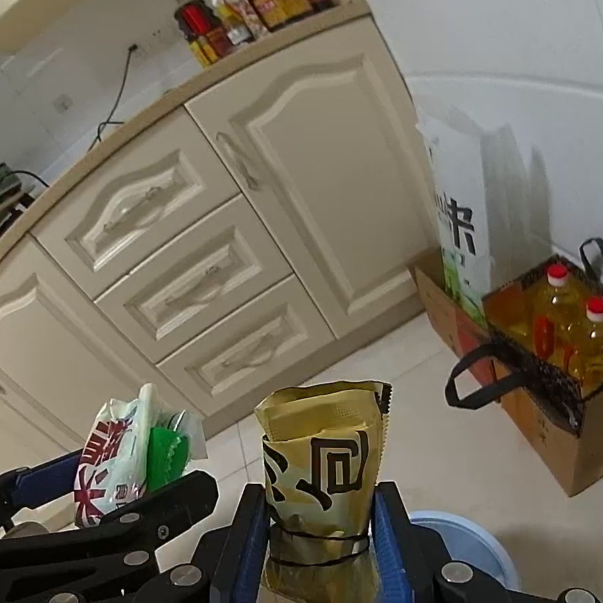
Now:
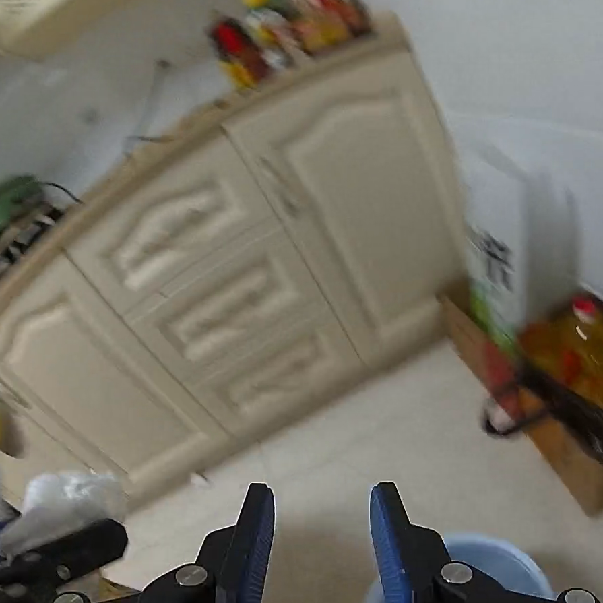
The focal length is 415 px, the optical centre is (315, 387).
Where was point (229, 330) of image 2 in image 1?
[197, 307]
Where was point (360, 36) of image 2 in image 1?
[321, 8]
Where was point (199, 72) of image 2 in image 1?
[170, 55]
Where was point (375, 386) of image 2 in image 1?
[350, 361]
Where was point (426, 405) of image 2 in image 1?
[401, 379]
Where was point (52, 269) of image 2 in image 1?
[21, 253]
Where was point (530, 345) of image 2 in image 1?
[499, 312]
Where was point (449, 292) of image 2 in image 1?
[421, 263]
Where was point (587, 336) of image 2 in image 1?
[562, 303]
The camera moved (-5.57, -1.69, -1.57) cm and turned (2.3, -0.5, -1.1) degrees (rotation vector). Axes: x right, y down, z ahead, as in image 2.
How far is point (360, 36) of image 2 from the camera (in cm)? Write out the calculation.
Same point in image 1: (321, 8)
Lens distortion: too large to triangulate
Estimated depth ≈ 57.3 cm
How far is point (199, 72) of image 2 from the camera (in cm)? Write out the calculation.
Same point in image 1: (170, 55)
Lens distortion: too large to triangulate
Estimated depth ≈ 88.4 cm
